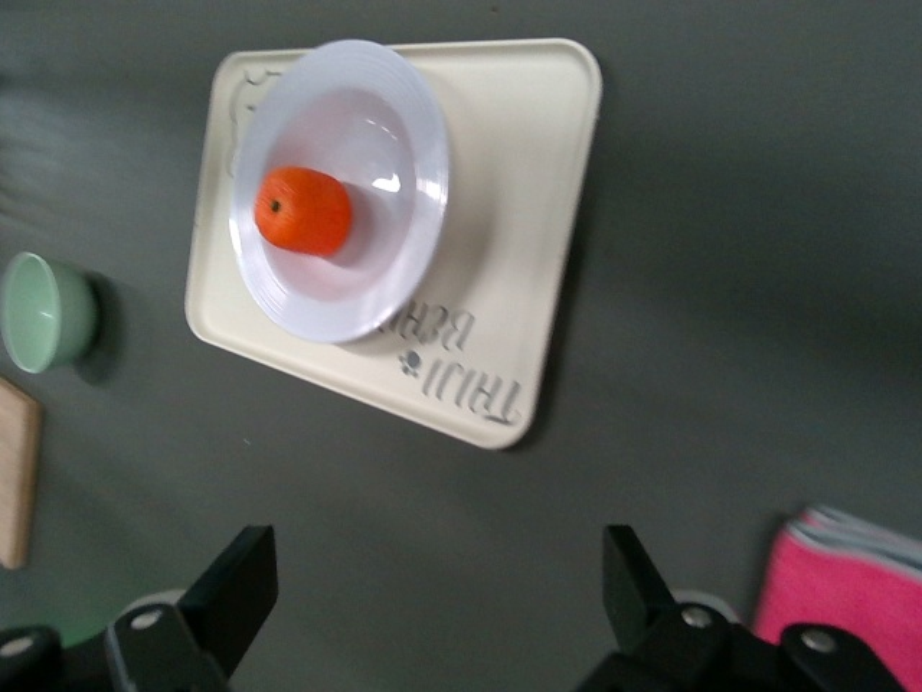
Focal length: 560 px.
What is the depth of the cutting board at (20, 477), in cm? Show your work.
Physical span ≈ 24.8 cm
Edges: (20, 391), (20, 565)
Span in pixels = 565 − 391 = 174 px
Depth = focal length × physical span / span in pixels = 560 × 24.8 / 174 = 79.8 cm
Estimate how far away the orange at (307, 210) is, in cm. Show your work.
Physical span ≈ 7.1 cm
Edges: (257, 198), (351, 222)
Span in pixels = √((351 − 257)² + (222 − 198)²) = 97 px
Depth = focal length × physical span / span in pixels = 560 × 7.1 / 97 = 41.0 cm
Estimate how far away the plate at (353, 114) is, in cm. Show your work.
Physical span ≈ 22.3 cm
Edges: (310, 339), (369, 42)
Span in pixels = √((369 − 310)² + (339 − 42)²) = 303 px
Depth = focal length × physical span / span in pixels = 560 × 22.3 / 303 = 41.2 cm
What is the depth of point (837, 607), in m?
0.273
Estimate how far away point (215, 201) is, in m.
0.538
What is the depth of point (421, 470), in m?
0.421
